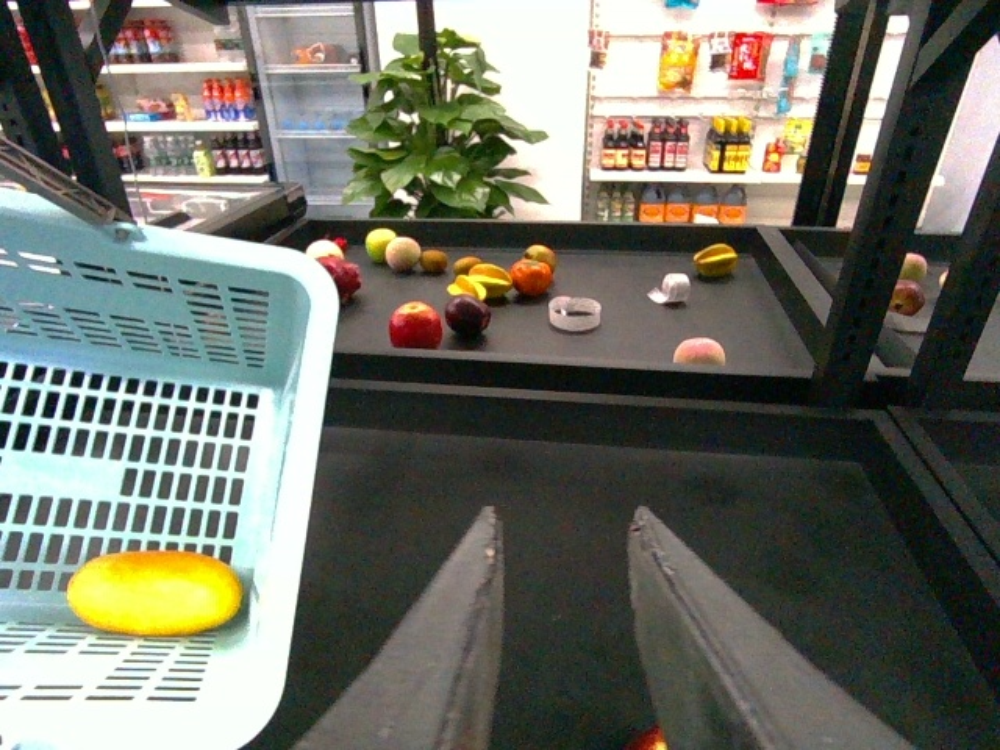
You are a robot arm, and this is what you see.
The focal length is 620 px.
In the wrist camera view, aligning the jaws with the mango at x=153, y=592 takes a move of 9.8 in to the left and 10.7 in down.
